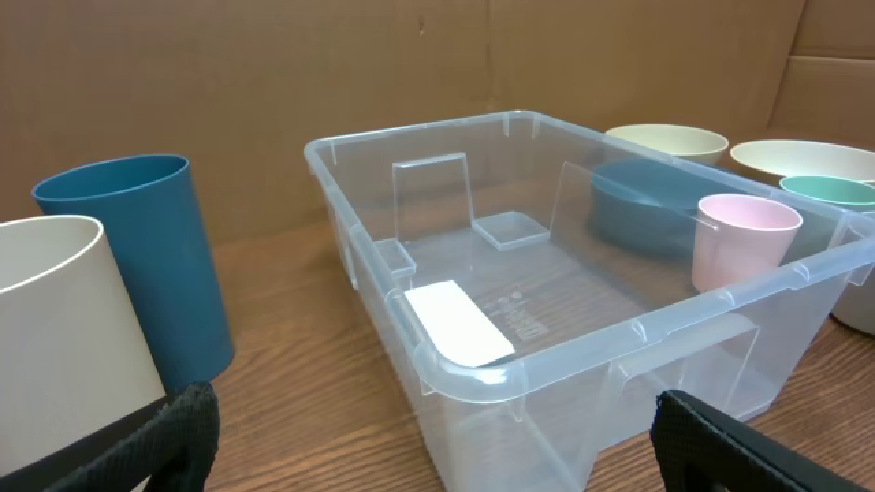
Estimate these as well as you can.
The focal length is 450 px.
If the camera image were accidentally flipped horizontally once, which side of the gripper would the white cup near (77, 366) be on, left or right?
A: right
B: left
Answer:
A
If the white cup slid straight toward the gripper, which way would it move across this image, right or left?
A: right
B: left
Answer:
A
